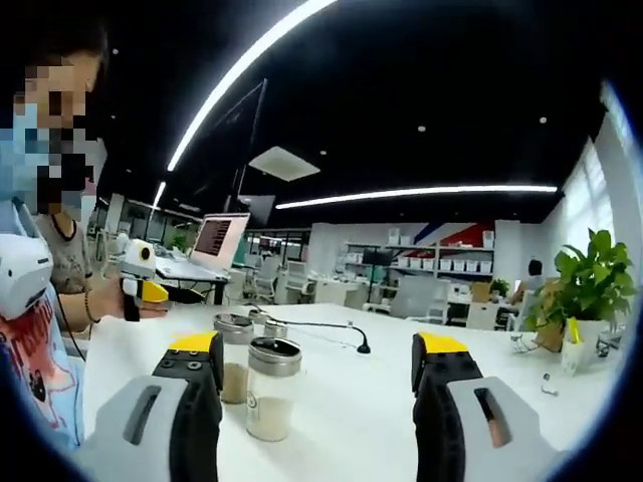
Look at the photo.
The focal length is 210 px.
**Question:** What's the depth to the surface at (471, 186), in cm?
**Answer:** 275.1

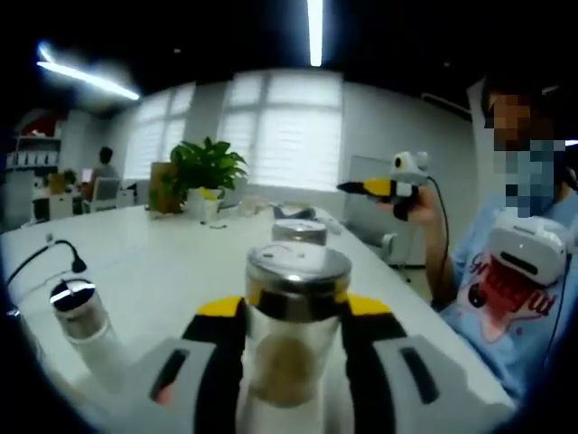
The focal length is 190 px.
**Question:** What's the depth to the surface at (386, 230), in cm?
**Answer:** 198.6

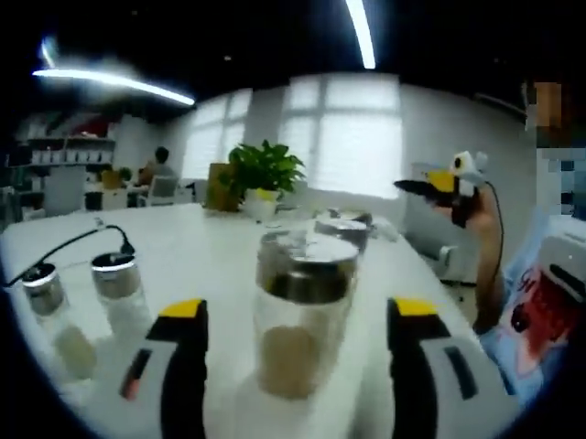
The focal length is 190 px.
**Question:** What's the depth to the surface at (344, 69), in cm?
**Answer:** 212.0

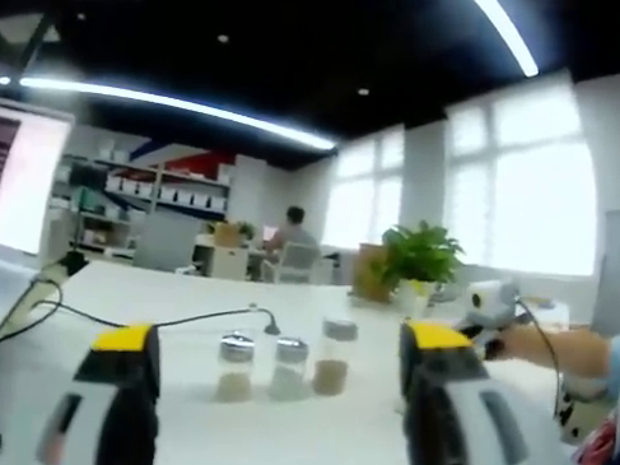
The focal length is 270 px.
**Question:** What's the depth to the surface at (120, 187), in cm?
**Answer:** 402.0

